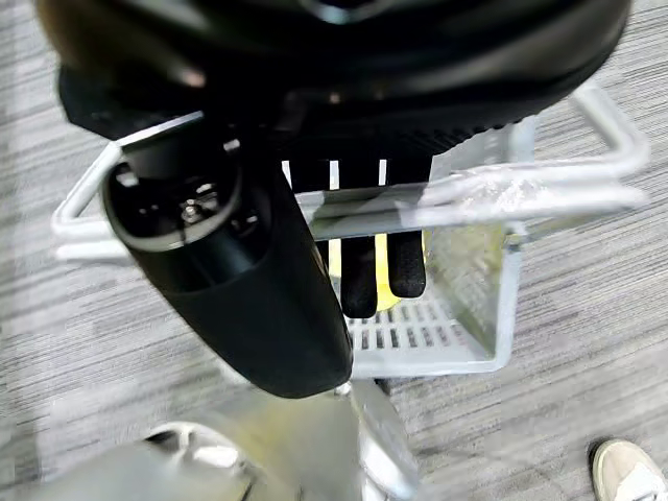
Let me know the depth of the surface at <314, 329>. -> About 6.7 cm.
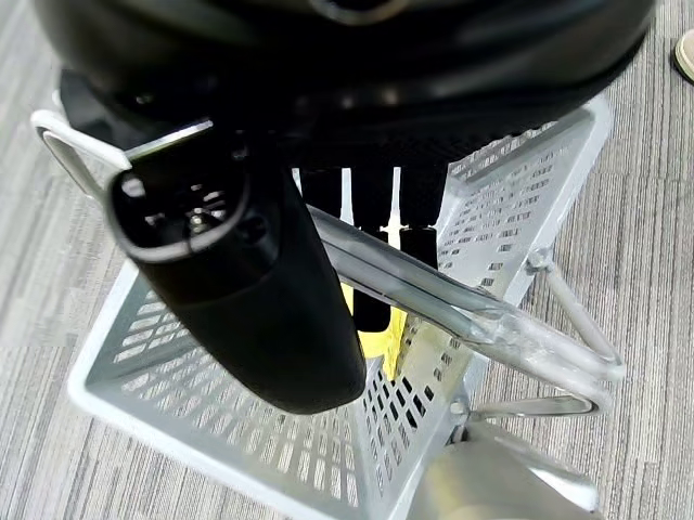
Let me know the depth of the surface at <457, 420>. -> About 20.6 cm.
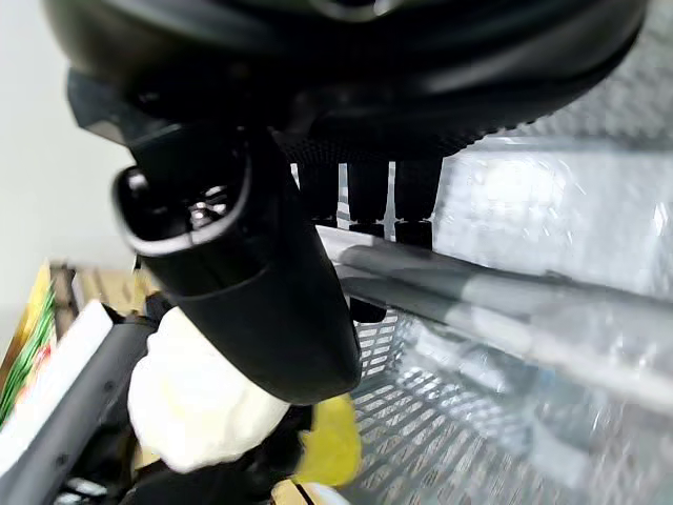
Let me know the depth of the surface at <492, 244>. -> About 29.8 cm.
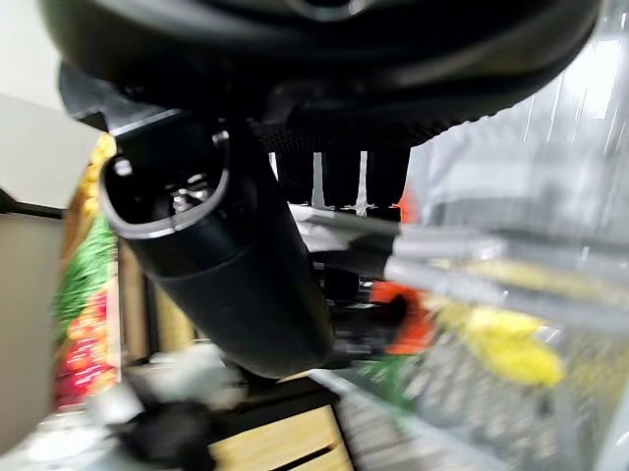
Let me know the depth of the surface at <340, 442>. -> About 87.9 cm.
